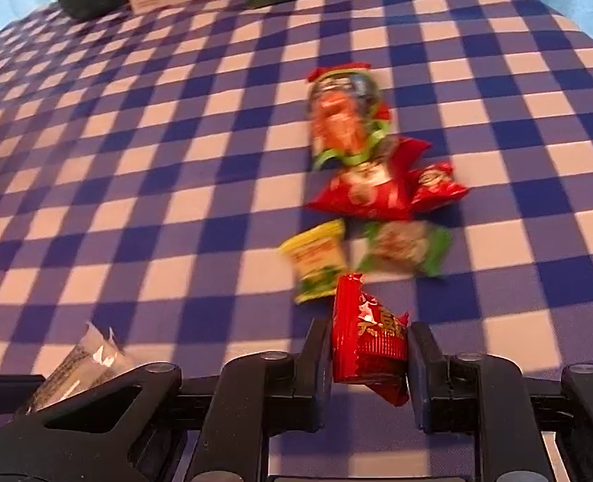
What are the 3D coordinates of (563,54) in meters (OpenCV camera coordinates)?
(0.196, -0.139, 0.333)

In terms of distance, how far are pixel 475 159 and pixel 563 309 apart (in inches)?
4.33

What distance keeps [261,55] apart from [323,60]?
0.197 ft

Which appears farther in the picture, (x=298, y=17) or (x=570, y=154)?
(x=298, y=17)

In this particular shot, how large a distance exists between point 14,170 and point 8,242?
9.9 cm

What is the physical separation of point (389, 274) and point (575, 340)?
91 millimetres

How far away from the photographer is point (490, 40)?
0.36m

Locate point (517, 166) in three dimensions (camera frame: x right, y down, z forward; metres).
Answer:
(0.122, -0.041, 0.269)

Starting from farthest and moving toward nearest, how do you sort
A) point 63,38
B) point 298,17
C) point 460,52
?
point 63,38 > point 298,17 > point 460,52

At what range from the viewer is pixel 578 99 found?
0.970 feet

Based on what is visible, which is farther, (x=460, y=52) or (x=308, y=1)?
(x=308, y=1)

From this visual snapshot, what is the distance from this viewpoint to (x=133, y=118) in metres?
0.40

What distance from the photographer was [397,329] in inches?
5.45

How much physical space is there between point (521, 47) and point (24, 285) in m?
0.39

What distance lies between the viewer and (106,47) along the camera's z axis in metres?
0.54

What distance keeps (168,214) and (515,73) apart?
25.3 cm

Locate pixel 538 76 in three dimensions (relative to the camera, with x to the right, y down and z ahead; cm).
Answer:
(16.7, -11.5, 32.2)

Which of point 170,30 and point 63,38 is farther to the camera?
point 63,38

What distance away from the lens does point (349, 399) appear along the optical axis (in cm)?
20.4

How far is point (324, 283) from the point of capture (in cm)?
23.8

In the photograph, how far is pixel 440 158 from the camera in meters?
0.29

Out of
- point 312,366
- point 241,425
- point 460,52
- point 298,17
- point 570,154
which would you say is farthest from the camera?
point 298,17

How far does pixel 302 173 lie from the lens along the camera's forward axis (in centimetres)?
30.7
